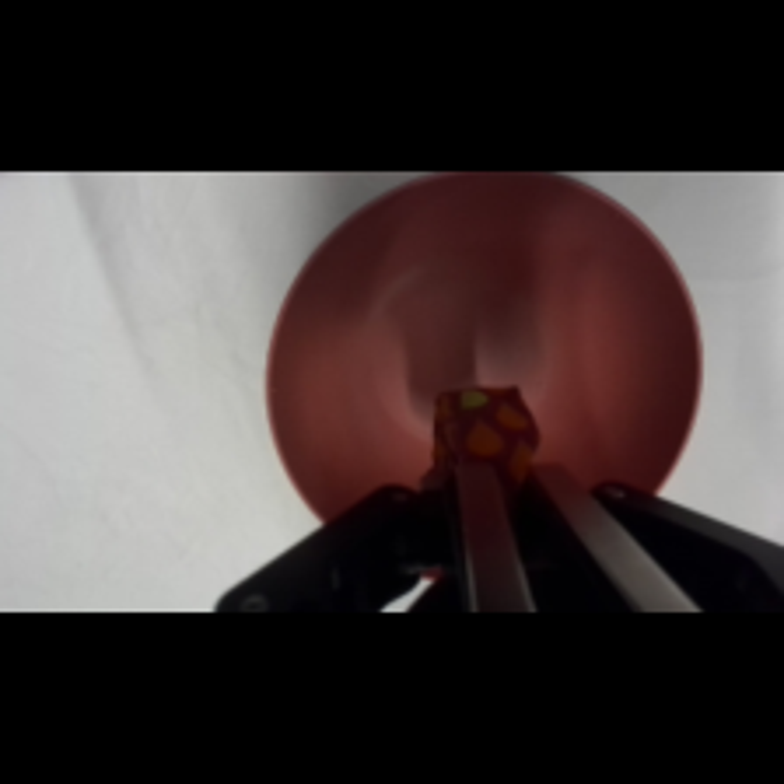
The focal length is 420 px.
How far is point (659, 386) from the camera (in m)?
0.179
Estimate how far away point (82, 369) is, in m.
0.233
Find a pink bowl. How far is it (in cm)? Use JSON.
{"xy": [544, 288], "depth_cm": 20.5}
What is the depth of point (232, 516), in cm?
25.6
